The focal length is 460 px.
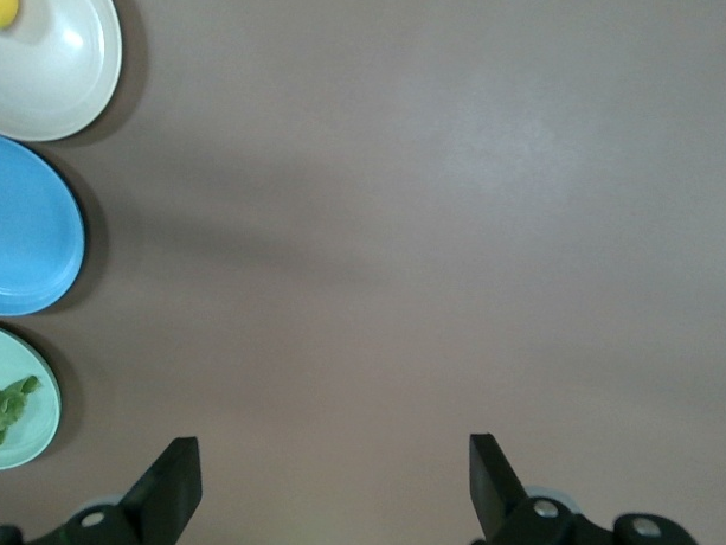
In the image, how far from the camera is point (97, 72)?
458 mm

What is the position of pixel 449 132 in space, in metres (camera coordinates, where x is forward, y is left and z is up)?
(0.481, -0.091, 0.148)

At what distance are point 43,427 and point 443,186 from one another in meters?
0.560

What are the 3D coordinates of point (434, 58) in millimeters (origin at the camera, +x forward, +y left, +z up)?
(463, -72, 217)

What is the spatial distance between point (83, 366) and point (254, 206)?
0.964ft

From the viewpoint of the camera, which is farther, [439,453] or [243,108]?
[439,453]

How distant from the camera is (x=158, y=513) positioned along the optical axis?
11.9 centimetres

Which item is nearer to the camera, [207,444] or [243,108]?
[243,108]

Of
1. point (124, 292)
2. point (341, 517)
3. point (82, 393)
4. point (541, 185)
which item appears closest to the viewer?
point (541, 185)

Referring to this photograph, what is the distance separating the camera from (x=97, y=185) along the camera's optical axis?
0.499m

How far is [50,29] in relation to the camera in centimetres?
44.9

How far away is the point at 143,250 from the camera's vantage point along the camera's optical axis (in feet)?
1.697

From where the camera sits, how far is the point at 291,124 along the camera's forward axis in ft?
1.579

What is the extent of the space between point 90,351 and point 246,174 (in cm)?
29.0

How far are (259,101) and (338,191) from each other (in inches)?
4.82

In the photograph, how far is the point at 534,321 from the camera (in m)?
0.532

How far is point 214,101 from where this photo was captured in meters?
0.476
